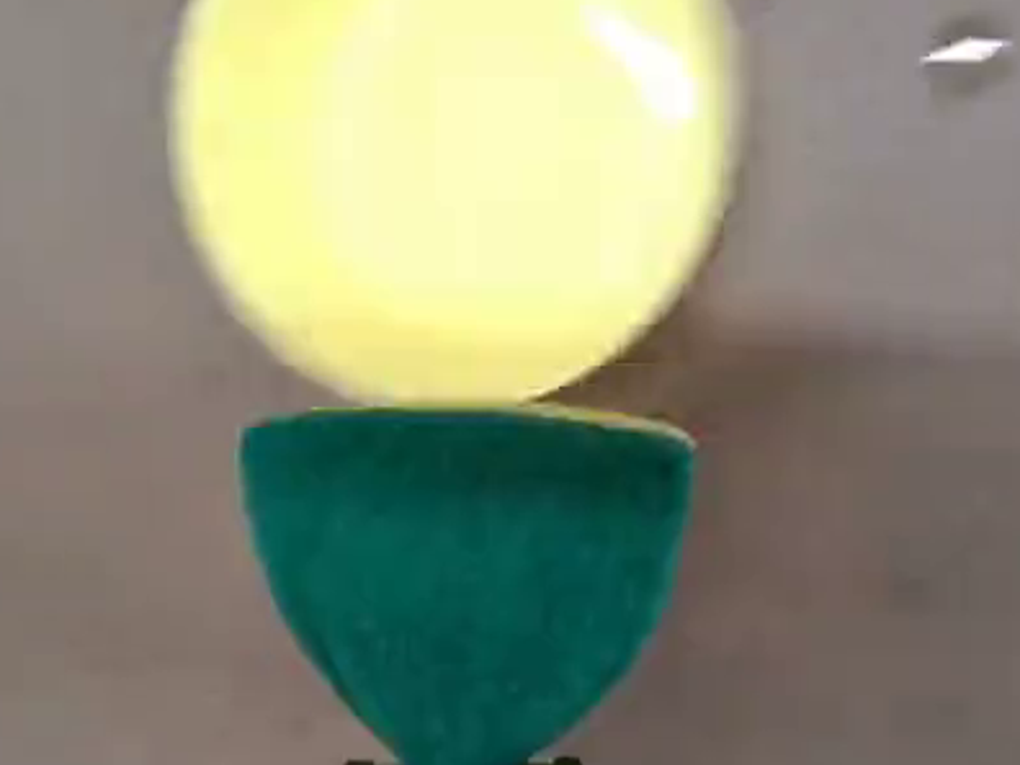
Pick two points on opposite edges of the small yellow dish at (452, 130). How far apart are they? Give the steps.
True size ≈ 12.2 cm
Edge pixels: (173, 136), (735, 136)
Apparent size = 735 − 173 = 562 px
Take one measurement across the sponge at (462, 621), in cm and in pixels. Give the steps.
True size ≈ 4.8 cm
Edge pixels: (289, 624), (655, 619)
Apparent size = √((655 − 289)² + (624 − 619)²) = 366 px
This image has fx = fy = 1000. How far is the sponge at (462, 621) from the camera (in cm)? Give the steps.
Distance from the camera = focal length × true size / apparent size = 1000 × 4.8 / 366 = 13.1 cm
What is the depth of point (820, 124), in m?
0.230
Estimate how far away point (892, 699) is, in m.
0.261
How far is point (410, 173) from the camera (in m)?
0.249
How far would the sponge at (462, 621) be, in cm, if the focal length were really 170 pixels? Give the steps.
Distance from the camera = focal length × true size / apparent size = 170 × 4.8 / 366 = 2.2 cm
